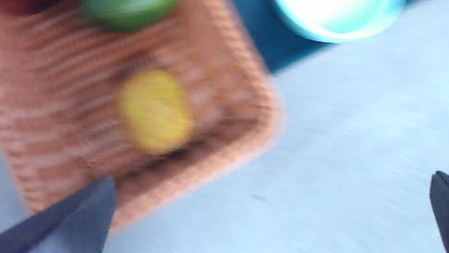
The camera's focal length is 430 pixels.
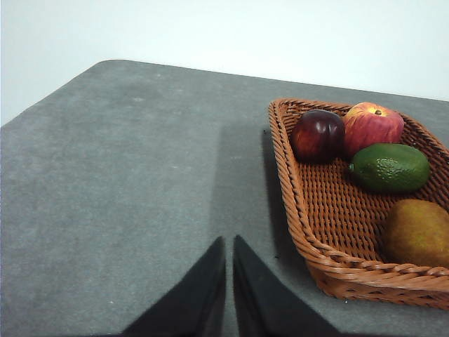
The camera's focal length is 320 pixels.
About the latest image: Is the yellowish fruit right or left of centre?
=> right
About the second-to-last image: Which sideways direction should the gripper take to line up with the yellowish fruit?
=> left
